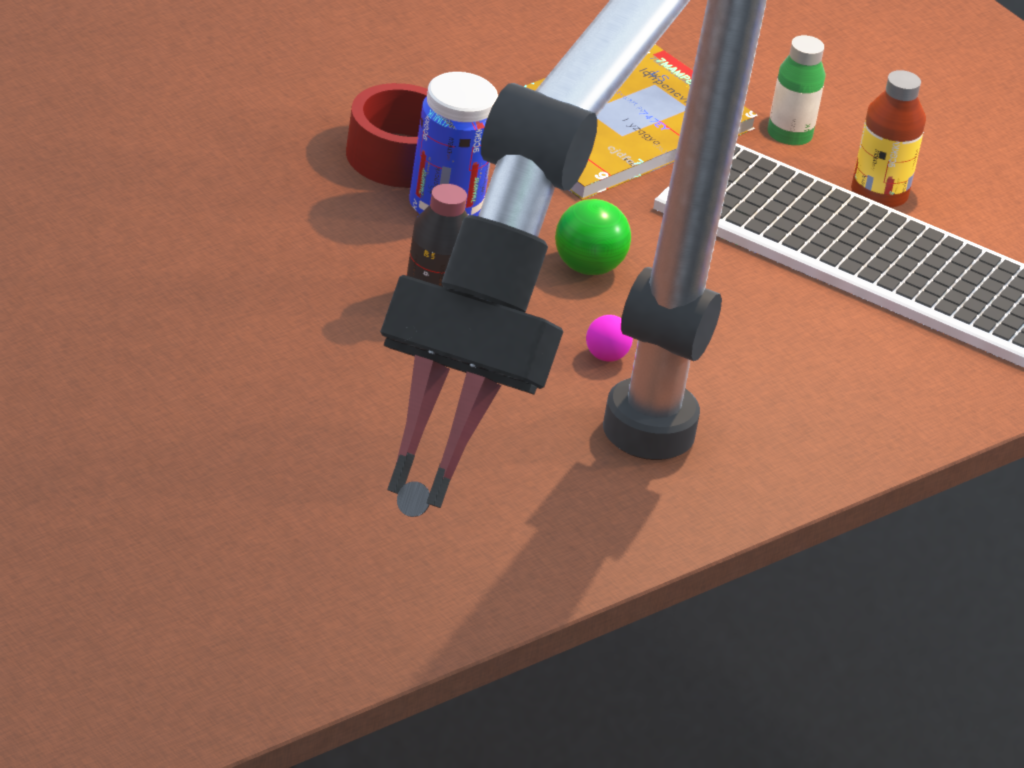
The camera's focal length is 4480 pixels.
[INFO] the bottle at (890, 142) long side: 0.13m
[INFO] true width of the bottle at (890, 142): 0.05m
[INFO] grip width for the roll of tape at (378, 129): 0.06m
